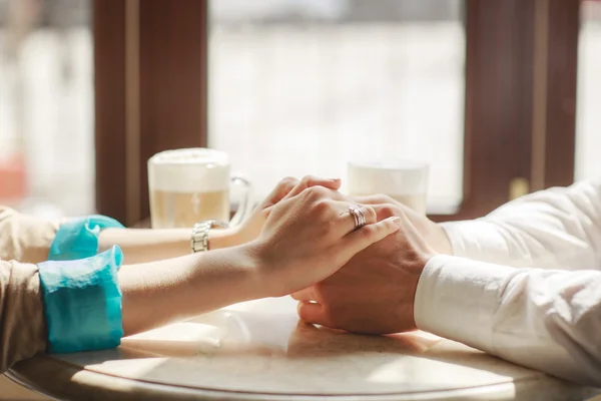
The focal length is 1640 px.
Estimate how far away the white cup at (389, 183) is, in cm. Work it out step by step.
Edges: (346, 182), (427, 188)
Physical span ≈ 8.4 cm
Span in the image = √((427 - 346)² + (188 - 182)²) = 81 px
Depth = focal length · physical span / span in the image = 1640 · 8.4 / 81 = 170.1 cm
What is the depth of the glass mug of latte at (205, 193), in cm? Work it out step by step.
Edges: (148, 187), (250, 187)
Physical span ≈ 10.8 cm
Span in the image = 250 - 148 = 102 px
Depth = focal length · physical span / span in the image = 1640 · 10.8 / 102 = 173.6 cm
